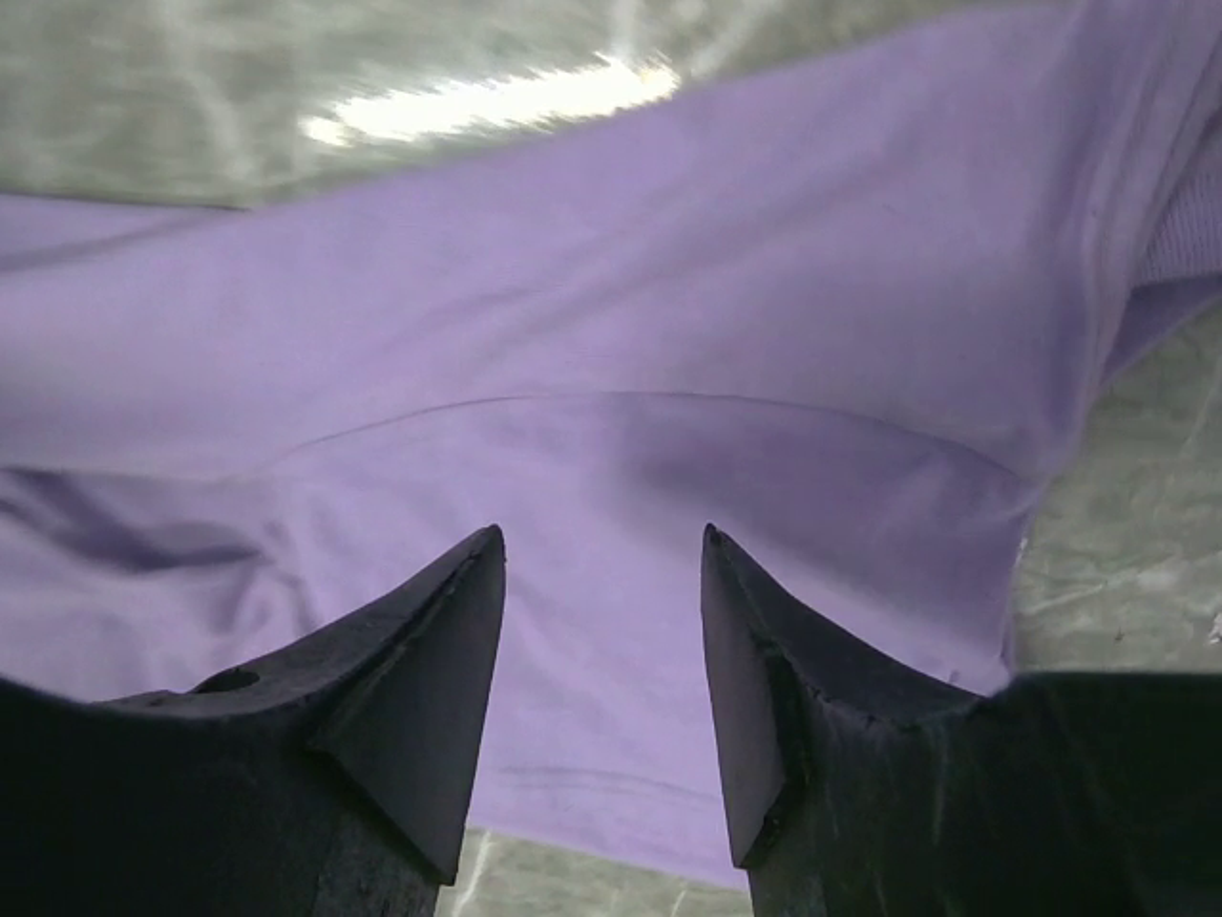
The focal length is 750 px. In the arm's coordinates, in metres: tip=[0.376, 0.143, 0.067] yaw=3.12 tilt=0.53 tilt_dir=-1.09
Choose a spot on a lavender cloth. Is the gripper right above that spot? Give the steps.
Lavender cloth: at (270, 402)
Where the gripper would land: (663, 444)
Gap right in the picture ~ -0.114 m
Gap up in the picture ~ 0.005 m
Picture right, in the arm's axes = (cos(yaw), sin(yaw)) = (cos(3.12), sin(3.12)) = (-1.000, 0.022)
Picture up, in the arm's axes = (-sin(yaw), cos(yaw)) = (-0.022, -1.000)
Move = gap right * picture right + gap up * picture up = -0.114 * (-1.000, 0.022) + 0.005 * (-0.022, -1.000) = (0.114, -0.008) m
Goal = tip + move = (0.376, 0.143) + (0.114, -0.008) = (0.490, 0.135) m
Length of the move = sqrt(0.114**2 + (-0.008)**2) = 0.114 m
Lined up (within 0.02 m)? 0.114 >= 0.02, so no
